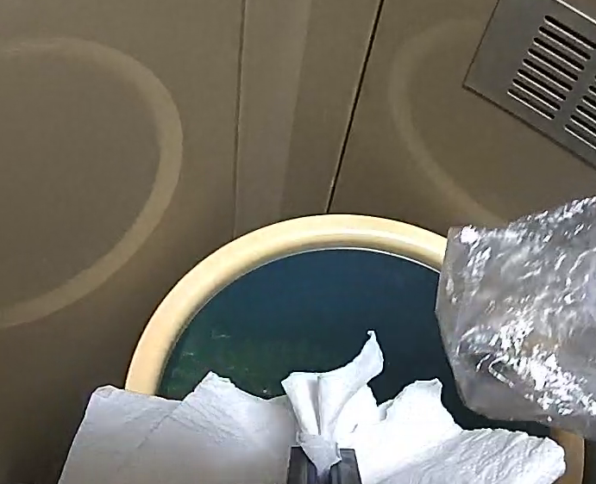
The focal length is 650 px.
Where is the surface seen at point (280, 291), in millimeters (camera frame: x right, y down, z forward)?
(-12, 35, 453)

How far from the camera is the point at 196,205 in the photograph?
40.9cm

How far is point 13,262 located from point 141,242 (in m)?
0.113

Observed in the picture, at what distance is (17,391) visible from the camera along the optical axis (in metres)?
0.318

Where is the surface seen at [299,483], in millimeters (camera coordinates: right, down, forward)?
(0, 46, 117)

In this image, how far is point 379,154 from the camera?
448 millimetres

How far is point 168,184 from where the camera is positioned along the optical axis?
14.20 inches

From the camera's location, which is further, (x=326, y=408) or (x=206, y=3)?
(x=206, y=3)

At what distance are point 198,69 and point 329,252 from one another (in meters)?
0.168

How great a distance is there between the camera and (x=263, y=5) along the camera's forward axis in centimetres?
33.8

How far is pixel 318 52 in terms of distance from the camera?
413mm

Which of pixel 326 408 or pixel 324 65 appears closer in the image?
pixel 326 408

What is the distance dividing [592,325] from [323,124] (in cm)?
31.8

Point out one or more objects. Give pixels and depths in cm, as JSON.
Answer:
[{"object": "white paper towel", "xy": [215, 431], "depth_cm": 15.2}]

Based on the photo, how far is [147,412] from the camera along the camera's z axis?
0.531 ft

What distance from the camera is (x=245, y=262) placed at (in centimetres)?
41.1

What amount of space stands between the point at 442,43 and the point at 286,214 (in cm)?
25.0

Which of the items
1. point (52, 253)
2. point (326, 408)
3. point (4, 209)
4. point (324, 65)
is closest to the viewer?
point (326, 408)
